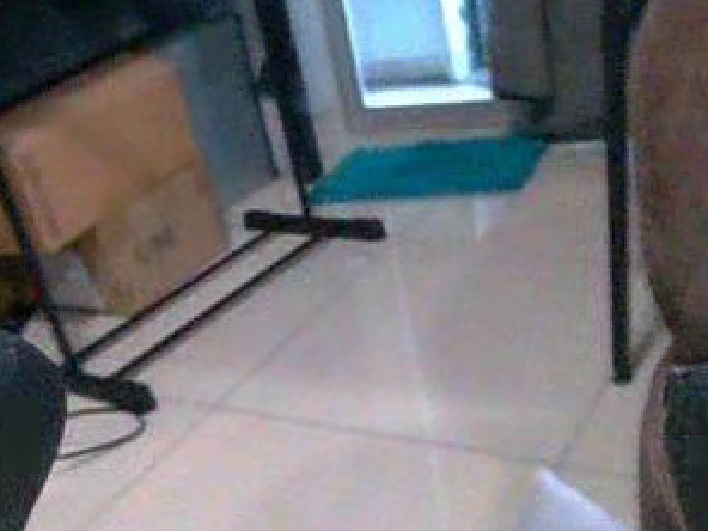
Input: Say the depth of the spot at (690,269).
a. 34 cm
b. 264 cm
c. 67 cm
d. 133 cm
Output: c. 67 cm
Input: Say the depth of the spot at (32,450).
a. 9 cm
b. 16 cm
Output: a. 9 cm
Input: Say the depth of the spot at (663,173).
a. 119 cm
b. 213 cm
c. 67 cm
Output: c. 67 cm
